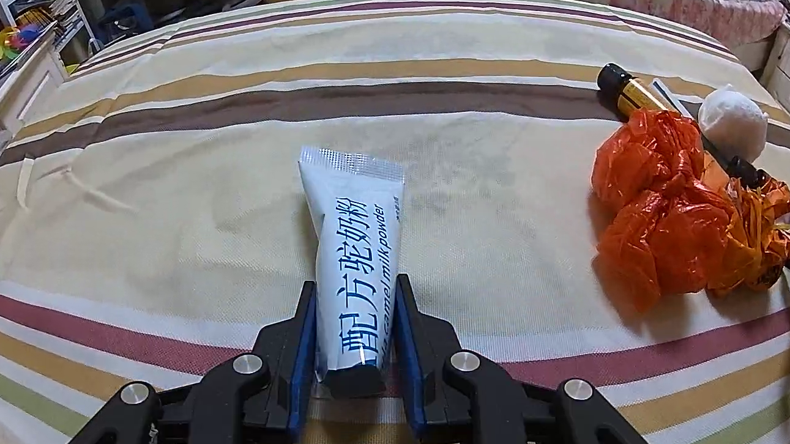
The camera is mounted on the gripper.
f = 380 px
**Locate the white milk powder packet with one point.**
[354, 254]

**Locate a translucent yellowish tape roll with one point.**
There isn't a translucent yellowish tape roll in this view.

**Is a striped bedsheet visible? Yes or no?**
Yes.

